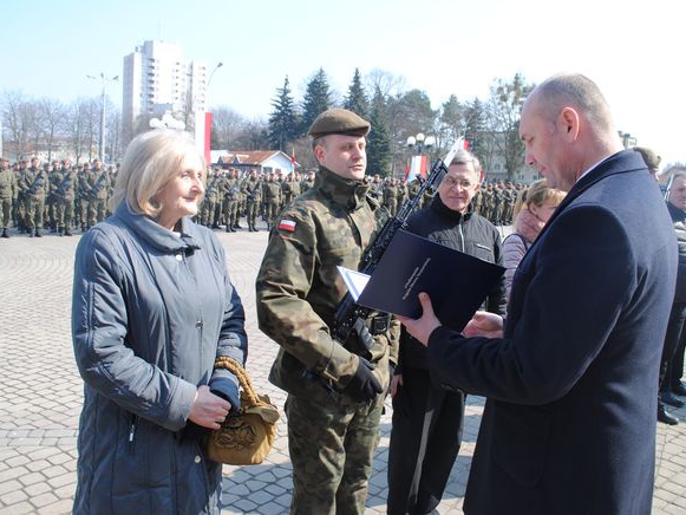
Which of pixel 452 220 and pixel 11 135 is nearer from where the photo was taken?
pixel 452 220

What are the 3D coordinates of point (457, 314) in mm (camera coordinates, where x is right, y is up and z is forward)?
(439, -219, 2191)

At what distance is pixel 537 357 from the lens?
1.60m

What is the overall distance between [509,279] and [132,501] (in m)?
2.59

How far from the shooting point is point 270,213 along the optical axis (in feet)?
75.3

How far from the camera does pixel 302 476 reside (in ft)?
8.98

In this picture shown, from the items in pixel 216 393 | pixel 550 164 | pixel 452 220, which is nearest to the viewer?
pixel 550 164

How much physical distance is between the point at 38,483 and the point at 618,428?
3681mm

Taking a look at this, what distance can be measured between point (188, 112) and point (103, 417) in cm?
3871

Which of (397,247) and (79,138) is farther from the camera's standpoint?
(79,138)

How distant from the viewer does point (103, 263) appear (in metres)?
2.03

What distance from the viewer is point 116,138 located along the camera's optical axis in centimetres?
7170

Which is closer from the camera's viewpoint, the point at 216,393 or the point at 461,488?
the point at 216,393

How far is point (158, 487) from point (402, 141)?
6360 cm

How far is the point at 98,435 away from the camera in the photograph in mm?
2112

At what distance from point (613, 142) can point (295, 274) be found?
1405 mm

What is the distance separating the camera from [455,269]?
209cm

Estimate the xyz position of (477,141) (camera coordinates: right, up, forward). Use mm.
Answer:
(13134, 11343, 55707)

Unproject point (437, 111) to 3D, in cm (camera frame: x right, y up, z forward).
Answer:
(1152, 1777, 6970)

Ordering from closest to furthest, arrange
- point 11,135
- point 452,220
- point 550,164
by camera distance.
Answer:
point 550,164 < point 452,220 < point 11,135

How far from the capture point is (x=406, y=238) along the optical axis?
200 cm

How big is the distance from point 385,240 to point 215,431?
1.21 metres

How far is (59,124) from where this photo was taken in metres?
63.5
